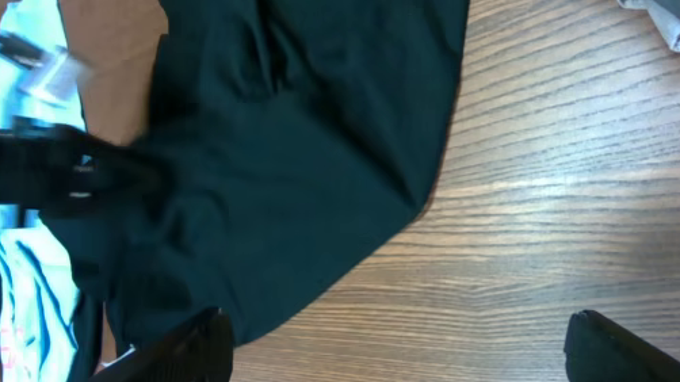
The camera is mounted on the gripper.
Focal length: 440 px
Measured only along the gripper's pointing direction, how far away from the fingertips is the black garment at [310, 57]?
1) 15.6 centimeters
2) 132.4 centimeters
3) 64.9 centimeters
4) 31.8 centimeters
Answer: 4) 31.8 centimeters
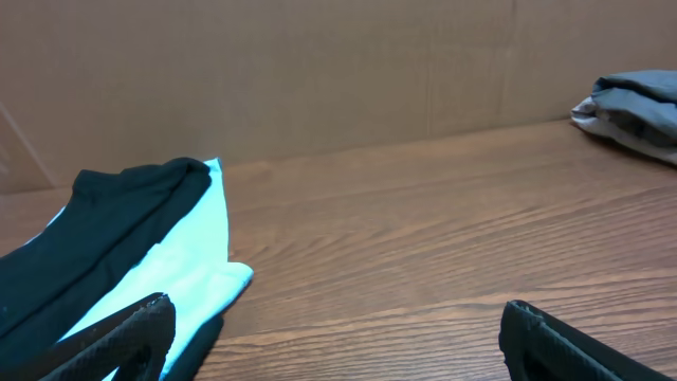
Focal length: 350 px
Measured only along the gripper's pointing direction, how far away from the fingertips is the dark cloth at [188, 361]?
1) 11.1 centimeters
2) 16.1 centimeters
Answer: 1) 11.1 centimeters
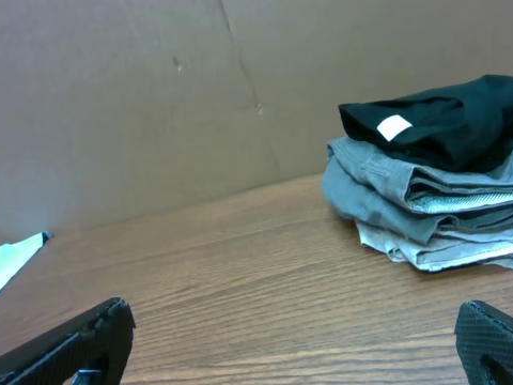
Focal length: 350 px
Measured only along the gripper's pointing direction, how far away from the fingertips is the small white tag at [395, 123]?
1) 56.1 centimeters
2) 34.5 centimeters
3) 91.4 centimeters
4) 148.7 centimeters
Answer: 2) 34.5 centimeters
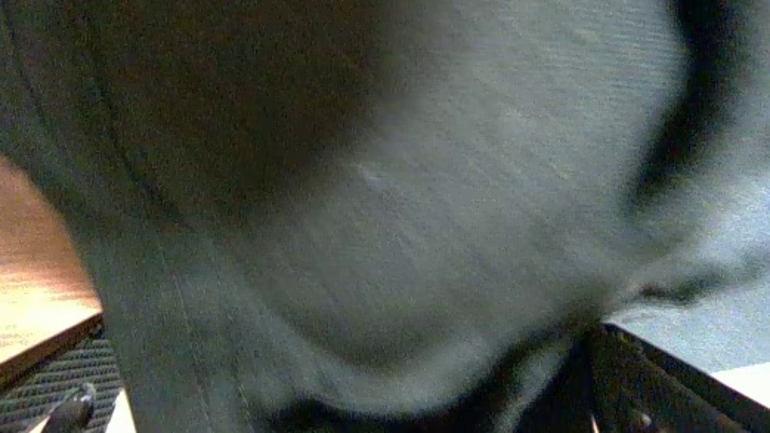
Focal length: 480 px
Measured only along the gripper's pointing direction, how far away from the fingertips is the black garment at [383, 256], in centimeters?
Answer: 0.9 centimeters
